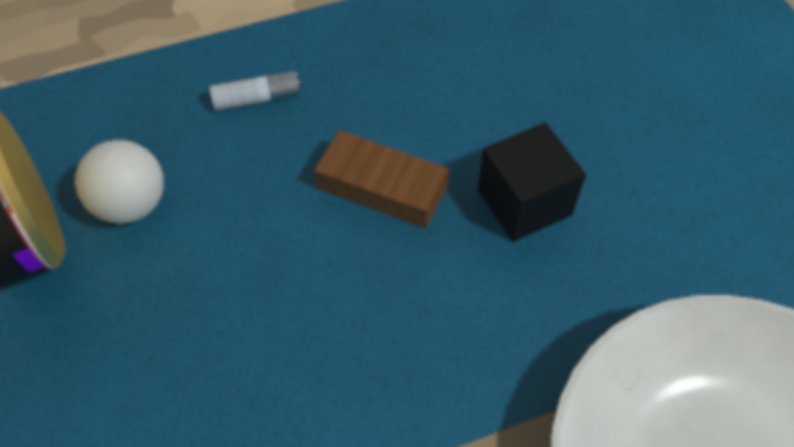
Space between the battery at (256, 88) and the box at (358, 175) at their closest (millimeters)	45
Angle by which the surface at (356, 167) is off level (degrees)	0
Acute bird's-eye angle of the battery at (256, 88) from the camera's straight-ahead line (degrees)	77
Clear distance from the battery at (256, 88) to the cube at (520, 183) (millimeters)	121
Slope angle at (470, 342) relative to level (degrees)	0
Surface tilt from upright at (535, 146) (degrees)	90
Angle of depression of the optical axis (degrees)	57
